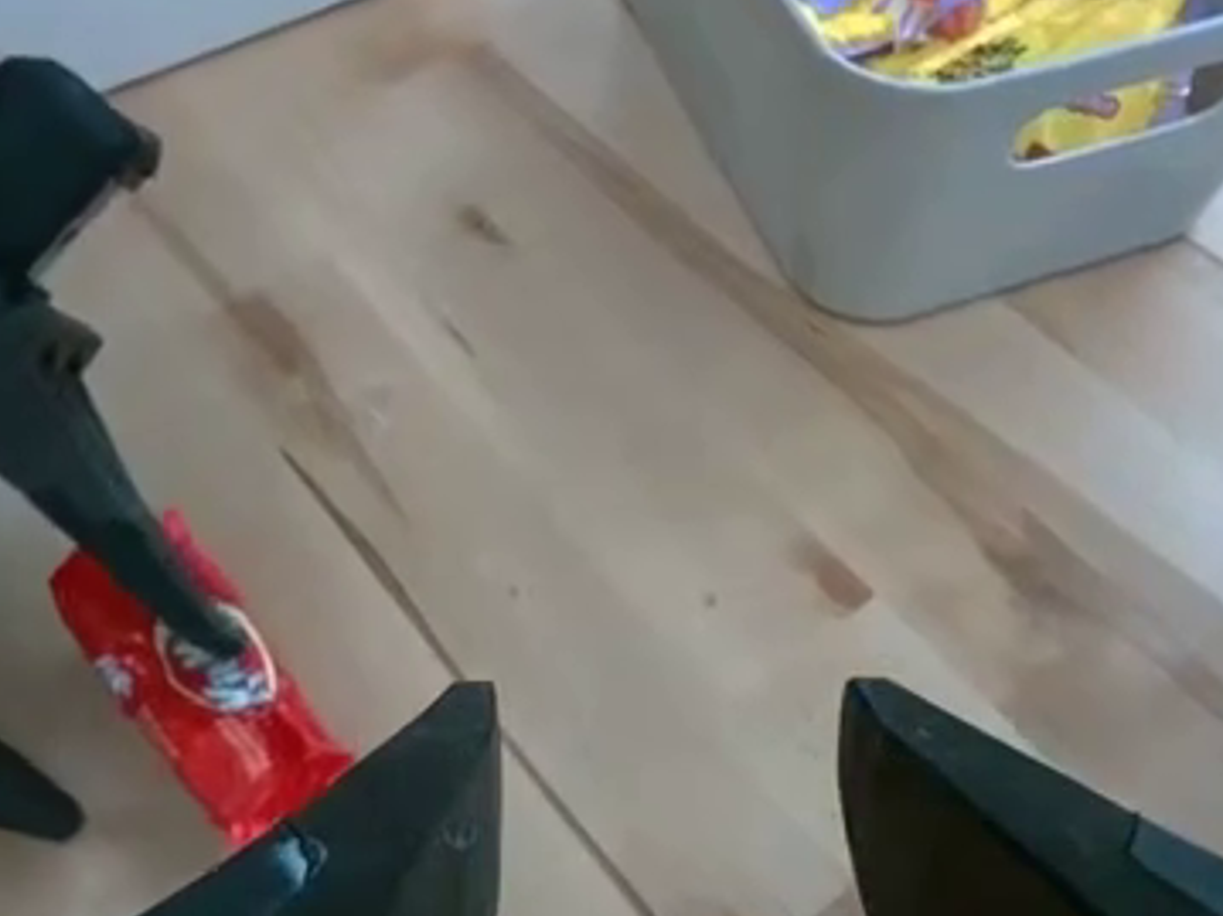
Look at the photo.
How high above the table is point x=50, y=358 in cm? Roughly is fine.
7 cm
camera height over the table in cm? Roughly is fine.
23 cm
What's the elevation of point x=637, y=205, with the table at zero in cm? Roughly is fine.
0 cm
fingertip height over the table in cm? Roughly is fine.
13 cm
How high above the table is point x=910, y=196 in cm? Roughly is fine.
5 cm
